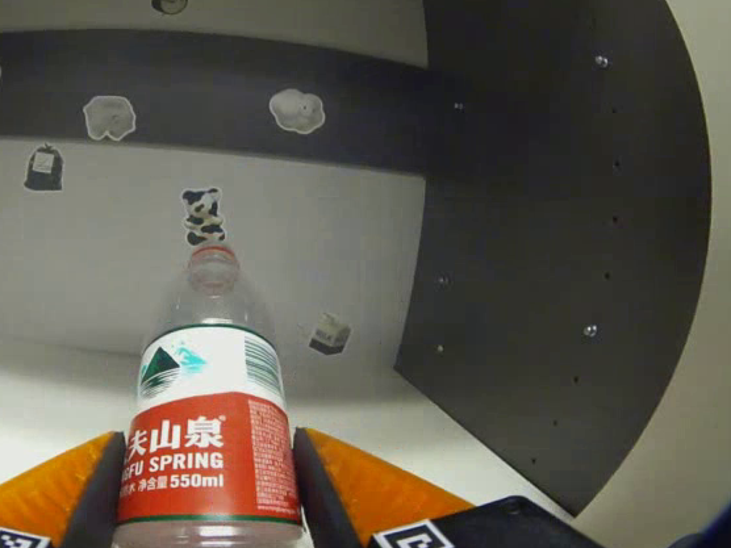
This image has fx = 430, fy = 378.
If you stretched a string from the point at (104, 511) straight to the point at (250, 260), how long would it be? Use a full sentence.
The distance from the point at (104, 511) to the point at (250, 260) is 29.3 cm.
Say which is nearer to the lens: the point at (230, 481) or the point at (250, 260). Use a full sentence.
Out of the point at (230, 481) and the point at (250, 260), closest to the camera is the point at (230, 481).
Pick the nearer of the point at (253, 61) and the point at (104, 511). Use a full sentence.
Between the point at (253, 61) and the point at (104, 511), the one more in the foreground is the point at (104, 511).
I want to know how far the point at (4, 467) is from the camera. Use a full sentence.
From where the picture was taken, the point at (4, 467) is about 13.6 cm away.
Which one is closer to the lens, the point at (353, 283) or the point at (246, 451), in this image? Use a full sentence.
Of the point at (353, 283) and the point at (246, 451), the lower depth value goes to the point at (246, 451).
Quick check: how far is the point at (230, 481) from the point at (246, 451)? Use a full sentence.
Taking depth into account, the point at (230, 481) and the point at (246, 451) are 1.3 cm apart.
